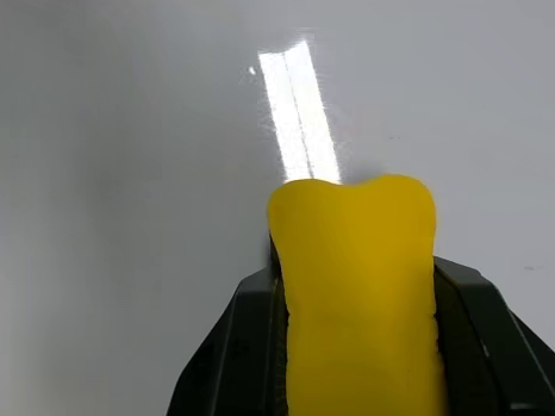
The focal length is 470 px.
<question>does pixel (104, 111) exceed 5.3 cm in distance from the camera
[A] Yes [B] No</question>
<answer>[A]</answer>
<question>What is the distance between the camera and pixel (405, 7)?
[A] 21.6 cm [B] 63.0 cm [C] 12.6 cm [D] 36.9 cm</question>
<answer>[C]</answer>
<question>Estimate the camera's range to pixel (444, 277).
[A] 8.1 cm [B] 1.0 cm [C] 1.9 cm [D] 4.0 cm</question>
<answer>[A]</answer>
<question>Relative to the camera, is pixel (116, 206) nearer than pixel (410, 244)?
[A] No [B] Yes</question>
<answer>[A]</answer>
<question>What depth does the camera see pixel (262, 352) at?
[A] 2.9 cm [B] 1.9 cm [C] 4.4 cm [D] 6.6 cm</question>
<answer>[D]</answer>
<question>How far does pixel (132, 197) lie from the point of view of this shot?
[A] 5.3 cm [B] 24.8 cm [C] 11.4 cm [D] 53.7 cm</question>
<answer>[C]</answer>
